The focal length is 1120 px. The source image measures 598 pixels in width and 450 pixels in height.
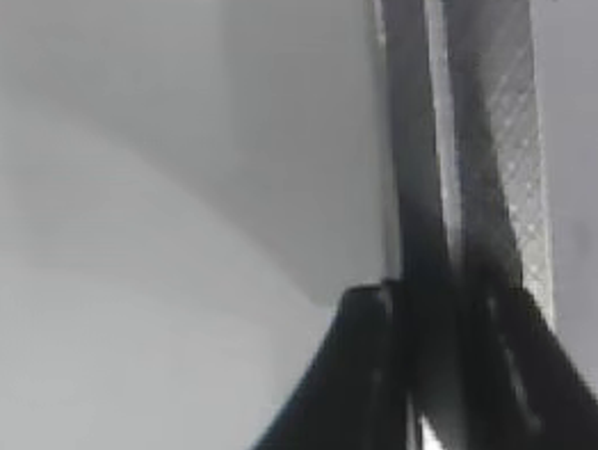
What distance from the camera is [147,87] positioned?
0.397ft

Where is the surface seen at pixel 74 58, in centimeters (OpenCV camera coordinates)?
(-2.3, -1.8, 12.0)

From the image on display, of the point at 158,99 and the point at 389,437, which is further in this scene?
the point at 158,99

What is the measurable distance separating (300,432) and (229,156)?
0.042 metres

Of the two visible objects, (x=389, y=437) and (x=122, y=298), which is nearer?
(x=389, y=437)

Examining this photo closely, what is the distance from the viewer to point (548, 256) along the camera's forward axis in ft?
0.417

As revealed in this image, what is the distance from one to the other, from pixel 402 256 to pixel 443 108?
0.018 meters

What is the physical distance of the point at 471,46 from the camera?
0.116 meters

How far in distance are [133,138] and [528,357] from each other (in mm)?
49

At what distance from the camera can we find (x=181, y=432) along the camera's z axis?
138mm

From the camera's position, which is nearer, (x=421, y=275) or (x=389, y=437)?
(x=389, y=437)

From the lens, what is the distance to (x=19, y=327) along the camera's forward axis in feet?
0.435

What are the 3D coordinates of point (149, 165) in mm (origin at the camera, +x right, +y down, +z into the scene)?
(-16, -7, 124)

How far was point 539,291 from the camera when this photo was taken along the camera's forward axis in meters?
0.128

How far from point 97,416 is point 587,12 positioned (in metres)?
0.072

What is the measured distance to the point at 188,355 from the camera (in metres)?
0.134

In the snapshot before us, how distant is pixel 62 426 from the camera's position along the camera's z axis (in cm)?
13.8

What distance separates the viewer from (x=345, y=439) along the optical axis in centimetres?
8.9

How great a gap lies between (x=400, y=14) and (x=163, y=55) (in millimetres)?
25

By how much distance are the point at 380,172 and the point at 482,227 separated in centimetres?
1.3

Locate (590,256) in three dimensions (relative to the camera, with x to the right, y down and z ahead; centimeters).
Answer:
(3.3, 0.4, 12.8)
